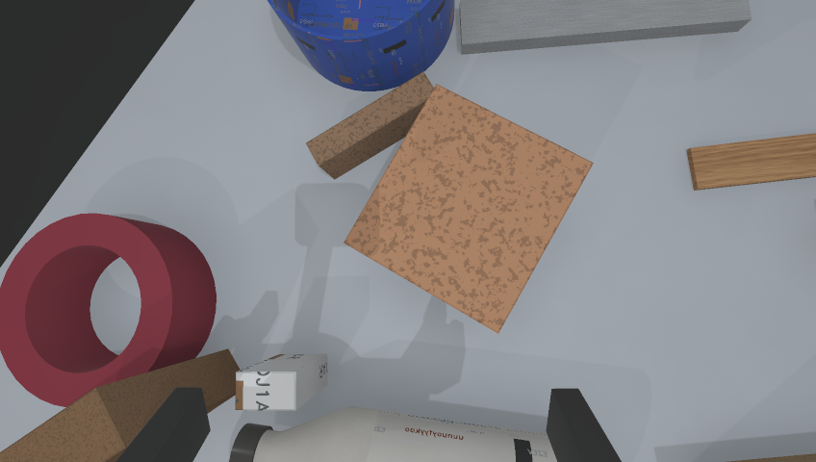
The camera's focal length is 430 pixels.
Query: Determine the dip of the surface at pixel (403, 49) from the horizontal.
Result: approx. 90°
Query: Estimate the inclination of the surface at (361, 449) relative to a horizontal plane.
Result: approx. 39°
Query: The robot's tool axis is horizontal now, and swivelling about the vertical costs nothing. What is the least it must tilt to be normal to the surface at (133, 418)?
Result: approx. 0°
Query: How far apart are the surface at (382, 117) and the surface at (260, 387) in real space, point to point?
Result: approx. 6.7 inches
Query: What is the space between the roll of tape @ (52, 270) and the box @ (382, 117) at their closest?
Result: approx. 4.2 inches
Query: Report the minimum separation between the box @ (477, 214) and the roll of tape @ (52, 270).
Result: approx. 4.5 inches
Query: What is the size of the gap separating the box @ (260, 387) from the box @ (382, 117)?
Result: approx. 4.7 inches
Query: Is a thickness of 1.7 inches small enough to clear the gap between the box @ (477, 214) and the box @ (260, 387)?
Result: yes
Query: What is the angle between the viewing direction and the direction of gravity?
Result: approx. 9°
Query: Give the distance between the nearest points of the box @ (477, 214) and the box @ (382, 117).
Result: approx. 0.4 inches
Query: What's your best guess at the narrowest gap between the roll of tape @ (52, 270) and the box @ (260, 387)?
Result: approx. 2.0 inches
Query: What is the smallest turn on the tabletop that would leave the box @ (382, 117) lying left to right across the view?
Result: approx. 30°
